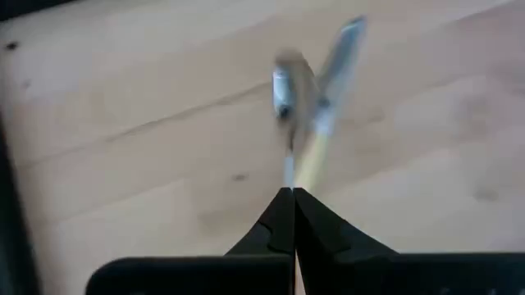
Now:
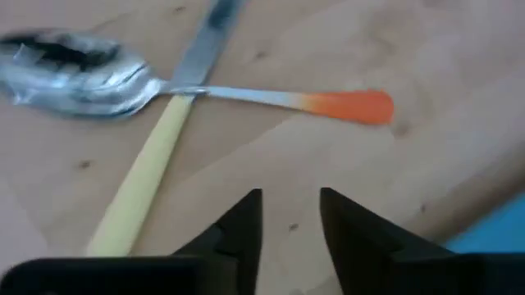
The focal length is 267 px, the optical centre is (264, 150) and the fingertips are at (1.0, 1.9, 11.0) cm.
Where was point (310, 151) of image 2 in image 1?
[402, 199]
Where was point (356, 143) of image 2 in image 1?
[440, 199]
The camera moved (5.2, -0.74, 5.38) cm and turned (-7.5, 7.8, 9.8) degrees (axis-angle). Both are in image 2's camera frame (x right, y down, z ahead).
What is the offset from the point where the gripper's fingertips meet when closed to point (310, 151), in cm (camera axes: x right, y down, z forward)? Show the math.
In image 1: (402, 199)
Lens distortion: small
Corrected for the turn = (402, 199) rotated by (7.5, -7.8, -9.8) degrees = (361, 142)
Disparity in x = 361 − 310 = 51 px
Pixels from centre = 361 − 264 = 97 px
Depth = (focal length × move right − pixels from centre × move ahead) / disparity = (267 × 5.2 − 97 × 5.38) / 51 = (1388.4 − 521.86) / 51 = 866.54 / 51 = 17.0 cm
Right of the camera = (x − centre x) × depth / focal length = (310 − 264) × 17.0 / 267 = 2.9 cm
Down from the camera = (y − centre y) × depth / focal length = (151 − 150) × 17.0 / 267 = 0.1 cm
From the fingertips = (right, down, depth) − fingertips = (2.9, 0.1, 17.0) − (1.0, 1.9, 11.0) = (1.9, -1.8, 6.0) cm
Between the fingers? no
